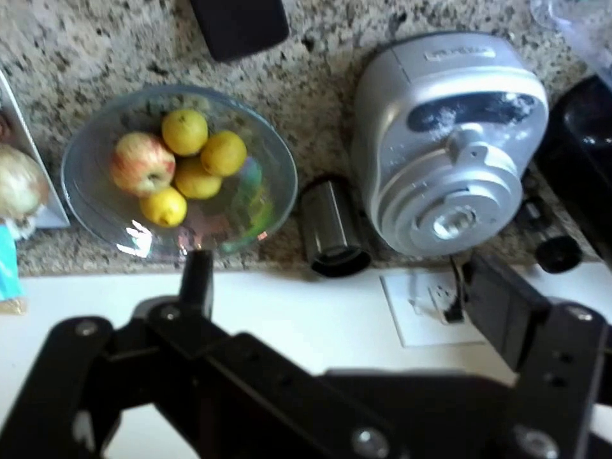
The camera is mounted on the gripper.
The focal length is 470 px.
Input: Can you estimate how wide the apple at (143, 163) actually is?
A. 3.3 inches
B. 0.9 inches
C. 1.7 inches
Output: A. 3.3 inches
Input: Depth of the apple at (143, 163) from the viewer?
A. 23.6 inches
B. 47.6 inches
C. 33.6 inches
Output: A. 23.6 inches
